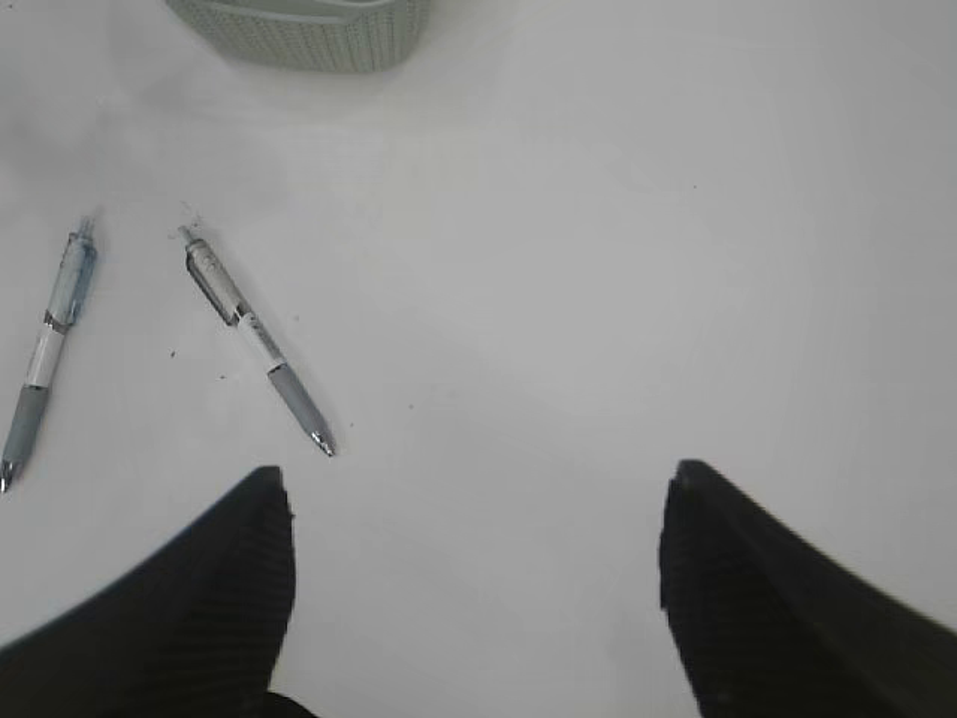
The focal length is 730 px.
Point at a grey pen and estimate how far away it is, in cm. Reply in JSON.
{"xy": [204, 268], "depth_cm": 39.9}
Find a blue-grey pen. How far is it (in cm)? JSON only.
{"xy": [78, 261], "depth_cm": 40.0}
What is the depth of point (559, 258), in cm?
41.7
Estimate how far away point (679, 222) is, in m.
0.423
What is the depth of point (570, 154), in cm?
42.6
